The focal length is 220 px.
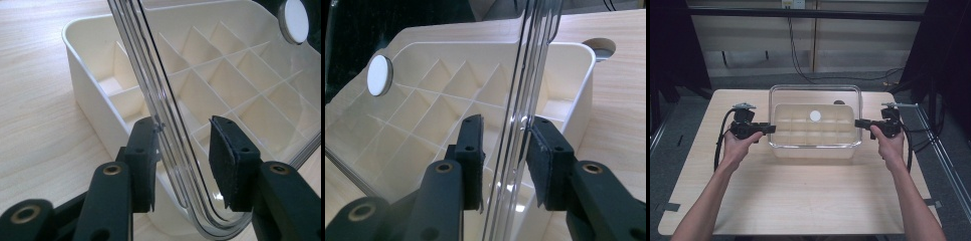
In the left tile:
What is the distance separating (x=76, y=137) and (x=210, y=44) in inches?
7.59

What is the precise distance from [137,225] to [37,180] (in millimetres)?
90

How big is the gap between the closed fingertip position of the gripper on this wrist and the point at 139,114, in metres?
0.13

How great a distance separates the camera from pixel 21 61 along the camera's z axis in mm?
239

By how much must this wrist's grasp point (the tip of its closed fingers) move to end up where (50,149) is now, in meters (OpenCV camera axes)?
(-0.109, 0.018, 0.083)

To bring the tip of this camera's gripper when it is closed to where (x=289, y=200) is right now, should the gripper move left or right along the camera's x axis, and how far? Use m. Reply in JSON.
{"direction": "right", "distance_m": 0.023}

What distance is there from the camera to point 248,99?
0.24 m

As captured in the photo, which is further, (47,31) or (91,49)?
(47,31)

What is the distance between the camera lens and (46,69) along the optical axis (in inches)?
9.57

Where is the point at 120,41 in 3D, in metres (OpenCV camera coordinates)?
(-0.042, -0.084, 0.232)

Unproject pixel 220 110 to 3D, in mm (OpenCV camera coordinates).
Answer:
(62, -10, 226)

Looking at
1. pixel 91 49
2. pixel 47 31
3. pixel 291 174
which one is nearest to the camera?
pixel 291 174

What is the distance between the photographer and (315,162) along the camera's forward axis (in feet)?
0.92

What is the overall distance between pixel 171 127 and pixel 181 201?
0.03 m

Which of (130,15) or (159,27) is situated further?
(159,27)

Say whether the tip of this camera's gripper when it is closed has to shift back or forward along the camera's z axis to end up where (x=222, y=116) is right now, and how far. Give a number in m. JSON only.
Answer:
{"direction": "forward", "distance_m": 0.103}

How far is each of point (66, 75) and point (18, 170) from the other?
0.11m

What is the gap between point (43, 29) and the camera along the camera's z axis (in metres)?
0.28

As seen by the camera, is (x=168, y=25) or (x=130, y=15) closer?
(x=130, y=15)

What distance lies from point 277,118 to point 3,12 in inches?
14.01

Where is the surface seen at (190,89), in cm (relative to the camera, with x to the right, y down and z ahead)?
(3.4, -3.5, 25.0)

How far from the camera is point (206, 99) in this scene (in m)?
0.24

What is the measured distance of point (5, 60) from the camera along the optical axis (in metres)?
0.23

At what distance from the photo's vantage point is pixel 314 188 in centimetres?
25.6

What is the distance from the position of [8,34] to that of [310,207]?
0.32 metres

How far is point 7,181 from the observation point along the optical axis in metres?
0.17

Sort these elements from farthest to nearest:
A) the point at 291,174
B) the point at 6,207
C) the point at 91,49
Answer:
the point at 91,49, the point at 6,207, the point at 291,174
